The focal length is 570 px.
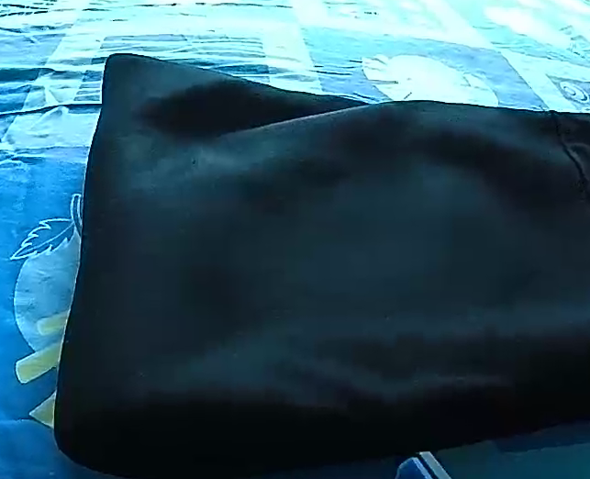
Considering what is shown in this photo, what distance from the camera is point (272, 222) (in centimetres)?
22.1

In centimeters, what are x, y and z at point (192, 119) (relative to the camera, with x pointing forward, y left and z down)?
(26.9, 4.8, -5.9)

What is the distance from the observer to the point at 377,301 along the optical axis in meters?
0.199

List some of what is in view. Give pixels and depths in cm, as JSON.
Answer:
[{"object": "black pants", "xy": [367, 281], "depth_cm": 20.7}]

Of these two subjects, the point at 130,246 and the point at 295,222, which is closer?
the point at 130,246

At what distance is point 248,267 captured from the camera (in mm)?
200

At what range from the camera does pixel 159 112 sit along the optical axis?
26.8 cm

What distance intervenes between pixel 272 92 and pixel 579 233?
0.172 m

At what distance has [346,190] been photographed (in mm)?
244

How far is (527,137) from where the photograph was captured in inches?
11.62

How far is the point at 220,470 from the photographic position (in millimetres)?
160

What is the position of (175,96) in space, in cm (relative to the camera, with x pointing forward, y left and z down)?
(27.6, 5.8, -7.3)

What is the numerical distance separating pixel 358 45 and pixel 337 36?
2.6 cm

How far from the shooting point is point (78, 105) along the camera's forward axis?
14.48 inches

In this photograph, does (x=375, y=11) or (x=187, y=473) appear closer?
(x=187, y=473)

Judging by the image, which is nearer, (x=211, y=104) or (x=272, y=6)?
(x=211, y=104)

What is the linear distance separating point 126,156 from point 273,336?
0.112 metres

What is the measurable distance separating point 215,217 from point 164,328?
57 millimetres
